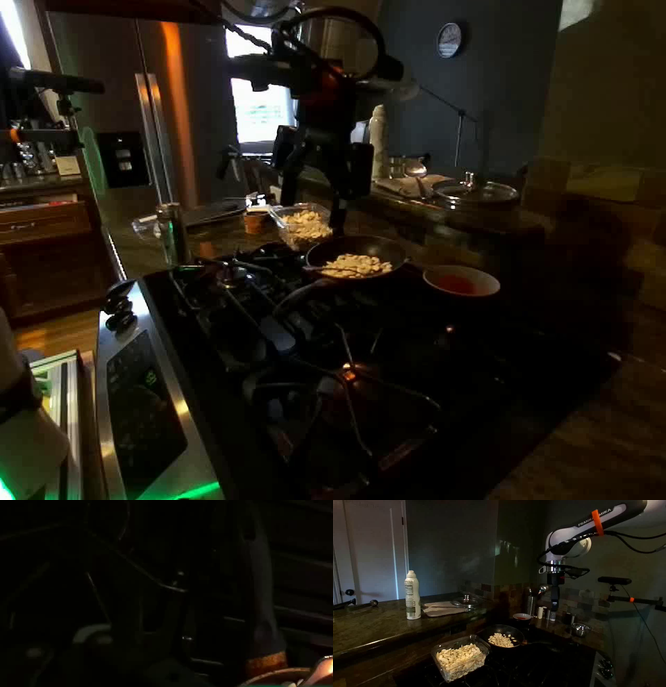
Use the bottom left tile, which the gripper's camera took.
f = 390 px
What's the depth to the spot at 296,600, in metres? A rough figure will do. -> 0.41 m from the camera.
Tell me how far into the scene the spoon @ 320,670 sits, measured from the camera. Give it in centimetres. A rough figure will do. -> Depth: 34 cm.
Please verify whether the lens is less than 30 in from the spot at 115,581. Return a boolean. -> True
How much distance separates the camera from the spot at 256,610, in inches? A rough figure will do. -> The camera is 13 in from the spot at 256,610.
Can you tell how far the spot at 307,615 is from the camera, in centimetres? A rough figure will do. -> The camera is 41 cm from the spot at 307,615.
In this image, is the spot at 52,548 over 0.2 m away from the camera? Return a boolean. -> True
